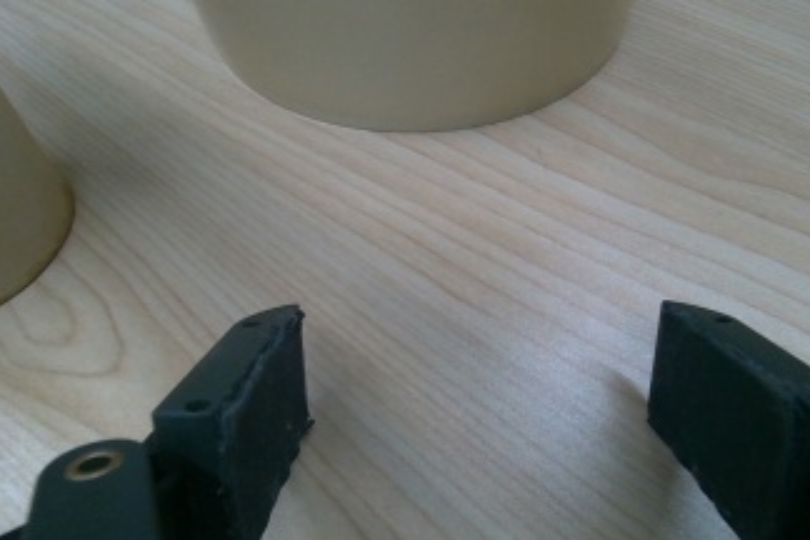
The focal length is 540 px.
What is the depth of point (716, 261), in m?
0.12
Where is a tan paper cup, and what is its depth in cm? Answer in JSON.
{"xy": [398, 66], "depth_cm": 12.6}
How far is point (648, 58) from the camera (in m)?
0.16
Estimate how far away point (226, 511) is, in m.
0.06
